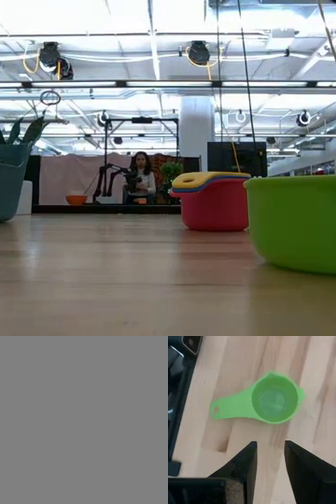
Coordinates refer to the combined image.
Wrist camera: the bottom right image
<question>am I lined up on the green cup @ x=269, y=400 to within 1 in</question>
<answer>Yes.</answer>
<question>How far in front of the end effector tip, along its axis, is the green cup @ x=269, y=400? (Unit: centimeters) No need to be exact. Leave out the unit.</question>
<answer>15</answer>
